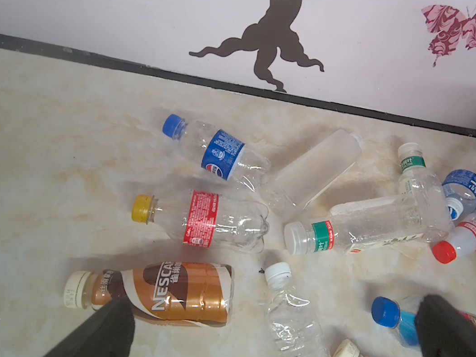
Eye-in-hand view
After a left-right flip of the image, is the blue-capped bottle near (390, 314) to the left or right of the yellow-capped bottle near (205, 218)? left
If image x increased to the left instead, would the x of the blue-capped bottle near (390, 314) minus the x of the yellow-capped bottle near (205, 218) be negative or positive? negative
